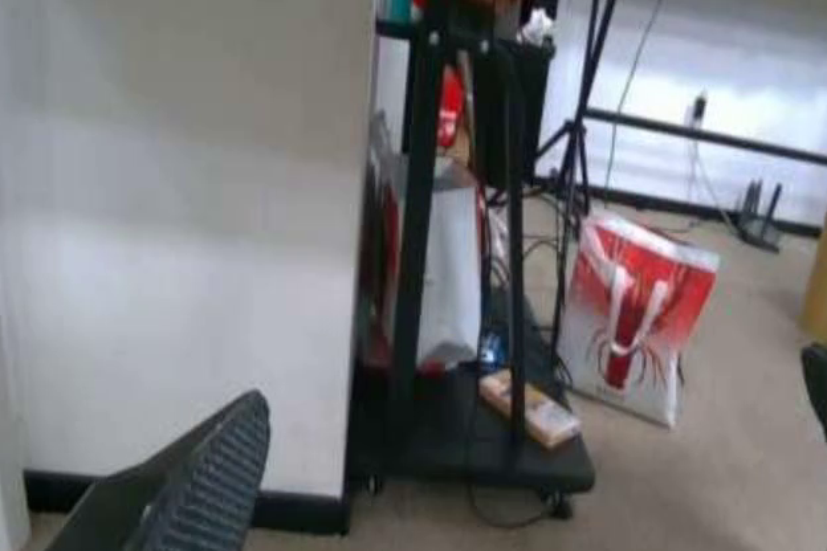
What does the small red-and-white bag measure across? [metres]
Answer:
0.27m
What's the camera depth reading for the small red-and-white bag? [metres]
Answer:
1.35m
